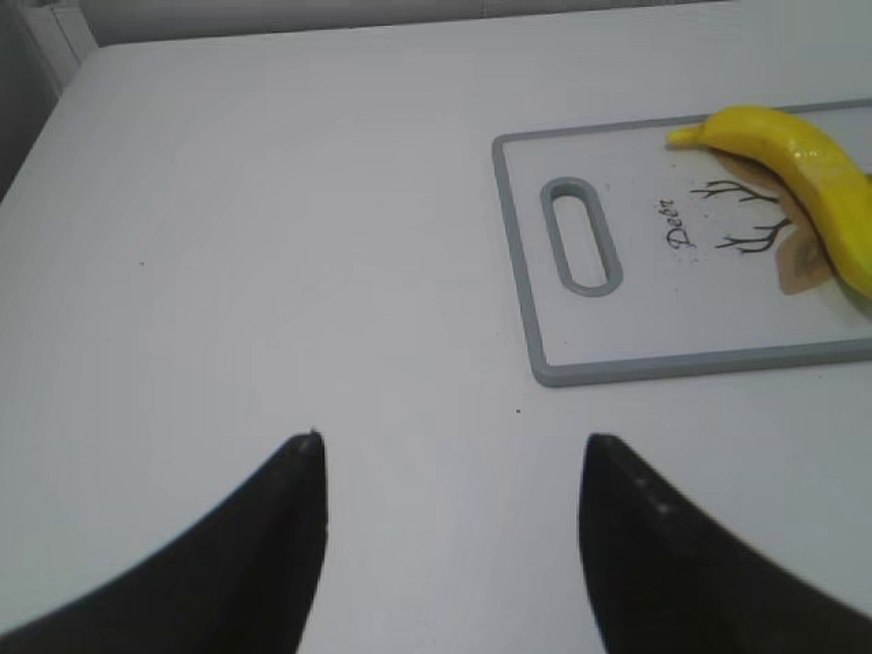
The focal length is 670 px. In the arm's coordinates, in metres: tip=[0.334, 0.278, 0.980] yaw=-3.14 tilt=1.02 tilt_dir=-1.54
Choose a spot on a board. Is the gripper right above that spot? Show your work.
Board: pixel (525, 273)
Where the gripper would land: below the image
Offset right in the image ≈ 0.043 m
Offset up in the image ≈ 0.241 m
Image right, in the arm's axes = (cos(yaw), sin(yaw)) = (cos(-3.14), sin(-3.14)) = (-1.000, -0.002)
Image up, in the arm's axes = (-sin(yaw), cos(yaw)) = (0.002, -1.000)
Move = offset right · image right + offset up · image up = 0.043 · (-1.000, -0.002) + 0.241 · (0.002, -1.000) = (-0.043, -0.241) m
Goal = tip + move = (0.334, 0.278) + (-0.043, -0.241) = (0.291, 0.037) m
Length of the move = √((-0.043)² + (-0.241)²) = 0.245 m
Lined up (within 0.02 m)? 0.245 ≥ 0.02, so no
